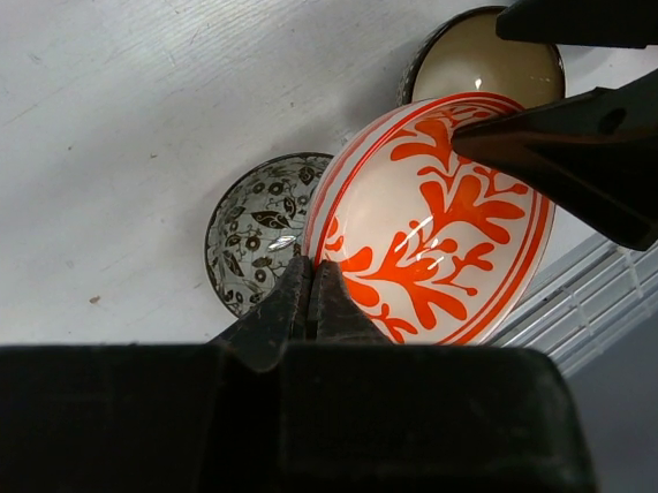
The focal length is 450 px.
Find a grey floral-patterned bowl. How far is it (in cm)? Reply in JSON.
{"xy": [258, 219], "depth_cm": 30.6}
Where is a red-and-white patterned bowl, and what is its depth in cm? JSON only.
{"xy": [436, 236], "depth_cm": 21.0}
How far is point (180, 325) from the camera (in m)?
0.32
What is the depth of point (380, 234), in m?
0.20
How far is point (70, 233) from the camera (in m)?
0.28
